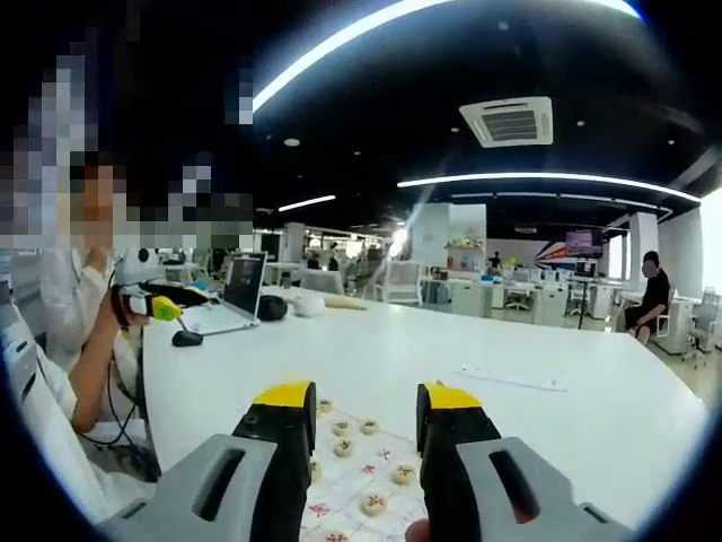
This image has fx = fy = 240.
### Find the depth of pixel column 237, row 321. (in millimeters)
Pixel column 237, row 321 sits about 746 millimeters away.

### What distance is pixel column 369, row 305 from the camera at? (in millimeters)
It's 1271 millimeters away.

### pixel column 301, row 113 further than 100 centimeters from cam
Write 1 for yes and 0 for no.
1

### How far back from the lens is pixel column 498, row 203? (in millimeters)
4954 millimeters, roughly.

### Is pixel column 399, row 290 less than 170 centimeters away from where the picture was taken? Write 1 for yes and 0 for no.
0

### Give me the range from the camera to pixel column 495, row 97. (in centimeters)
I'd say 150.2 centimeters.

